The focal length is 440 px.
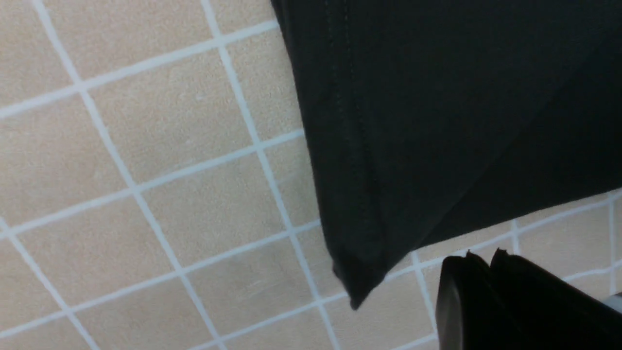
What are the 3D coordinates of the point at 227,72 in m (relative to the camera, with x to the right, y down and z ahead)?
(-0.030, -0.038, 0.154)

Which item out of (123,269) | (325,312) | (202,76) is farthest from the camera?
(325,312)

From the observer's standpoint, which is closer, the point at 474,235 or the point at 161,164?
the point at 161,164

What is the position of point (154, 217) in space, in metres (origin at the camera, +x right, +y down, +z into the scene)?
(-0.061, 0.014, 0.170)

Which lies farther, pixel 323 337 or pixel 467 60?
pixel 323 337

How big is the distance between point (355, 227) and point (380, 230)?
1.1 centimetres

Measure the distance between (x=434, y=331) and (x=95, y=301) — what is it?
0.16m

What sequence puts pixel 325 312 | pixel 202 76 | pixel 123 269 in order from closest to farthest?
1. pixel 202 76
2. pixel 123 269
3. pixel 325 312

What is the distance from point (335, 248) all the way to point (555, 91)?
11.0cm

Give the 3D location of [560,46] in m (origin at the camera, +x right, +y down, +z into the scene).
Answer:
(0.096, -0.052, 0.170)

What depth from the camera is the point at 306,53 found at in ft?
0.50

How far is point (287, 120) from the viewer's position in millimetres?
164

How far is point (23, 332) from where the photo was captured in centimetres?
17.9

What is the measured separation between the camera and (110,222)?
0.17 metres

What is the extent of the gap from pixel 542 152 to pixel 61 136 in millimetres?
188

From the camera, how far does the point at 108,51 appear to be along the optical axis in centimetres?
14.5

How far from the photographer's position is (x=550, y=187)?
197 mm

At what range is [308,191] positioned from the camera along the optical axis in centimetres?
17.7

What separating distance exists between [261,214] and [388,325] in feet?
0.29

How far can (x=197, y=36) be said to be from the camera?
148 millimetres

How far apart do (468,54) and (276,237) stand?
0.10 metres

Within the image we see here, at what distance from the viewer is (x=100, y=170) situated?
0.522 ft

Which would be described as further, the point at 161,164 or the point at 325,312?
the point at 325,312
